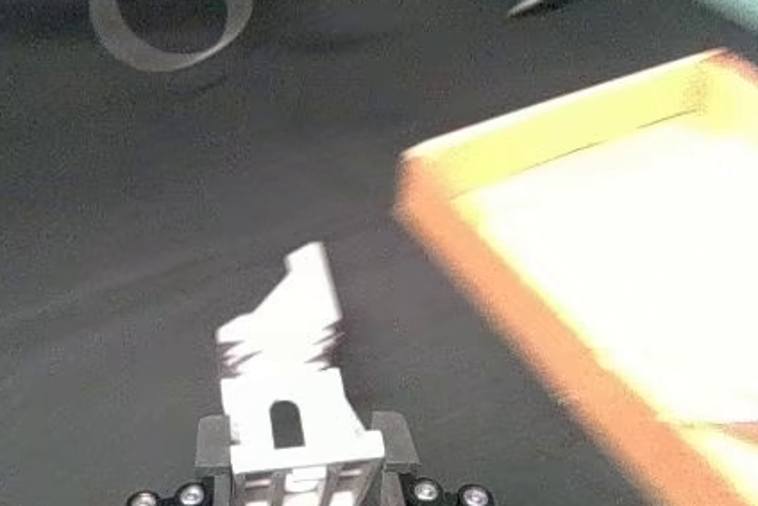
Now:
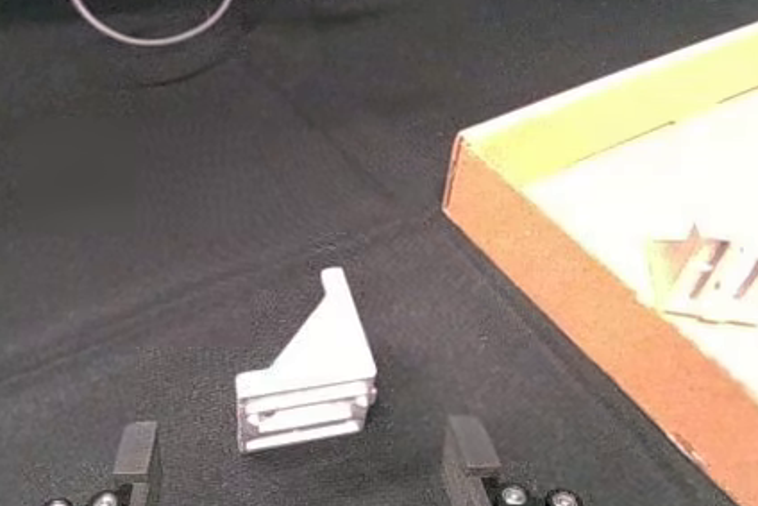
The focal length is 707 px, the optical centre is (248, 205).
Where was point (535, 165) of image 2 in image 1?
[478, 174]
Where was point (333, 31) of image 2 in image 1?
[323, 55]
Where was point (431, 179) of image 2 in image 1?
[395, 182]
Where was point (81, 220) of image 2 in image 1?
[110, 205]
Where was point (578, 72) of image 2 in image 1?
[527, 98]
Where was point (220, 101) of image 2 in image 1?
[226, 112]
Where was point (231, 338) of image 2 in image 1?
[227, 300]
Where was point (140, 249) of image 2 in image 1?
[157, 229]
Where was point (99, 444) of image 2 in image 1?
[124, 373]
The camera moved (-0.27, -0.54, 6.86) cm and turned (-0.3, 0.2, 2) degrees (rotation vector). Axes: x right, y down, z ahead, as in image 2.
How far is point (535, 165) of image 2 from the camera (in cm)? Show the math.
In image 1: (478, 174)
Lens distortion: small
With the camera's turn undone = (478, 174) rotated by (0.3, -0.2, -2) degrees = (474, 162)
Shift in x = 474 - 535 = -61 px
Pixels from centre = 474 - 248 = 226 px
Depth = (focal length × move right - pixels from centre × move ahead) / shift = (707 × (-0.27) - 226 × 6.86) / (-61) = (-190.89 - 1550.36) / (-61) = -1741.25 / (-61) = 28.5 cm
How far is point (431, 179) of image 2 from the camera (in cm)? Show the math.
In image 1: (395, 182)
Lens distortion: small
With the camera's turn undone = (395, 182) rotated by (0.3, -0.2, -2) degrees = (392, 173)
Shift in x = 392 - 431 = -39 px
Pixels from centre = 392 - 248 = 144 px
Depth = (focal length × move right - pixels from centre × move ahead) / shift = (707 × (-0.27) - 144 × 6.86) / (-39) = (-190.89 - 987.84) / (-39) = -1178.73 / (-39) = 30.2 cm
